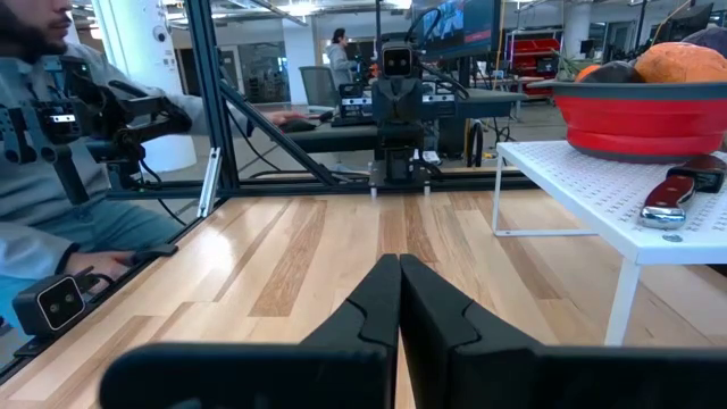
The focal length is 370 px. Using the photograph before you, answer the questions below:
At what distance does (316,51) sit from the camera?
12.938 ft

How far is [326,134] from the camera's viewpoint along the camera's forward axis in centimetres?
114.4

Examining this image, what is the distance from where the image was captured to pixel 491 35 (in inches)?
36.24

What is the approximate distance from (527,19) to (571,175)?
4464 mm

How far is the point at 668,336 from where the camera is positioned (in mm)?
337

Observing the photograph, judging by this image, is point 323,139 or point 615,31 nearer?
point 323,139

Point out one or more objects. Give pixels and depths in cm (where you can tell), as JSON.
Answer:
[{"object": "fruit", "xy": [670, 61], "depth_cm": 34.6}, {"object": "person", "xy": [46, 170]}]

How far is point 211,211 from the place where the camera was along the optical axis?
2.318ft

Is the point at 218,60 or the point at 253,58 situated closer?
the point at 218,60

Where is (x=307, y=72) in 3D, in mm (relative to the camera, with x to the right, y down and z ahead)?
(-480, -1151, 3141)

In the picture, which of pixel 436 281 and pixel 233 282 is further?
pixel 233 282

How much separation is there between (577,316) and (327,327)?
0.39m

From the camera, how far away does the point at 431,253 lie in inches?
20.03

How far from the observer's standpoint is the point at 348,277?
461 millimetres

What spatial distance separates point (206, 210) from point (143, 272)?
0.682 feet

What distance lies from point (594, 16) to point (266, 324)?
478.6cm

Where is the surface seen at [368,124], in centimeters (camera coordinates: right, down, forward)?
(1.7, -27.0, 120.6)

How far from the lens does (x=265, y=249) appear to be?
544mm
